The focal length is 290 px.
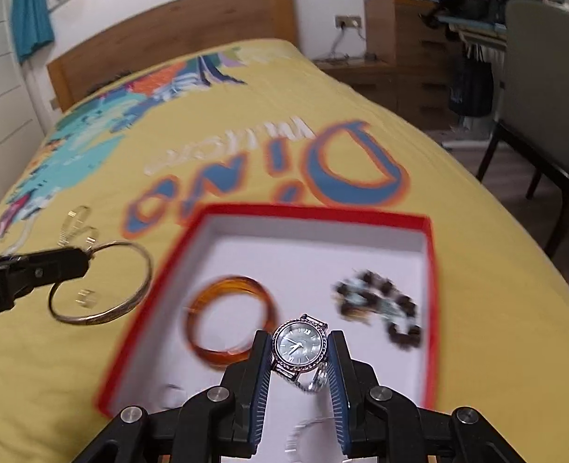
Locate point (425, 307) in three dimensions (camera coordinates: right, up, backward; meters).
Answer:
(0.096, -0.050, -0.175)

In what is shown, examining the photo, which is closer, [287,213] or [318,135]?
[287,213]

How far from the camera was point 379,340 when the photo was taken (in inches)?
7.03

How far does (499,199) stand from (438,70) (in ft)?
2.739

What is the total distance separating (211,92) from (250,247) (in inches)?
29.30

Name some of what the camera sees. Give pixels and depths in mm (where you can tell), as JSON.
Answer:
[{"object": "watch", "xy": [298, 345], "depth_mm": 116}, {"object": "amber bangle", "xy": [229, 315]}]

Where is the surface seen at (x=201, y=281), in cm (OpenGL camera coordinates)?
(-7.4, -4.3, -24.6)

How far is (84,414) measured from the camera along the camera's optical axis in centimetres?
15.8

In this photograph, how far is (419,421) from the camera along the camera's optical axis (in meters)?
0.058

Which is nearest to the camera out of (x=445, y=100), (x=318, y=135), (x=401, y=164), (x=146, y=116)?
(x=401, y=164)

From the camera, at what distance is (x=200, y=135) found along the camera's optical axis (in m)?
0.518

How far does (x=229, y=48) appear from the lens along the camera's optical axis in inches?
46.16

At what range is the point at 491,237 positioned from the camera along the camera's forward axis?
23.3 centimetres

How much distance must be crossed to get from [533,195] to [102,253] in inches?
62.08

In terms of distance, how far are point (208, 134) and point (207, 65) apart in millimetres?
844

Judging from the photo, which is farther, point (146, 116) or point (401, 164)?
point (146, 116)

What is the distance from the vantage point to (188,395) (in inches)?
6.80

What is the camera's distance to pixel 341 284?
210mm
